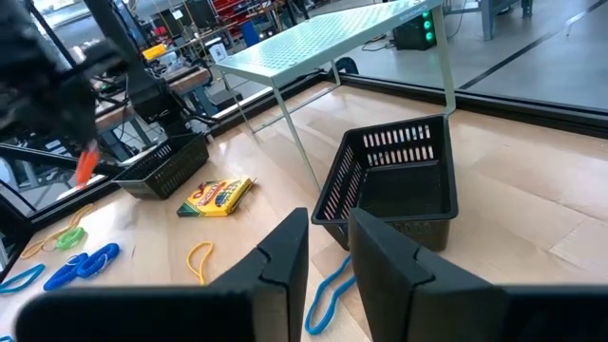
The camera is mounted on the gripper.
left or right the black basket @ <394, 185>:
right
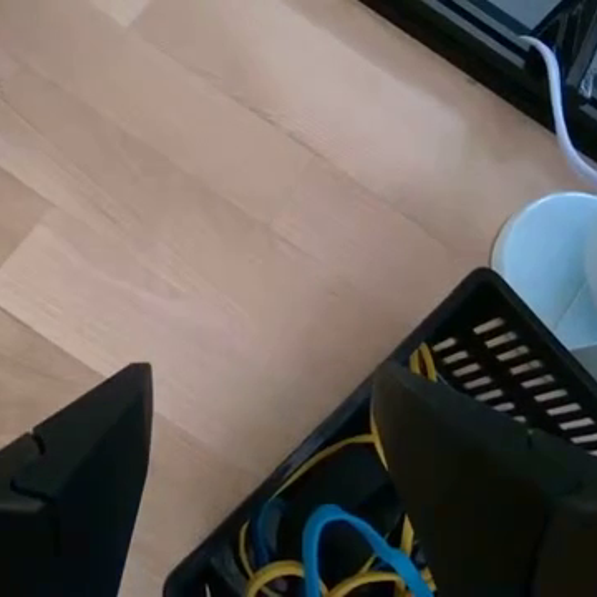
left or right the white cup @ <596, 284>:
right
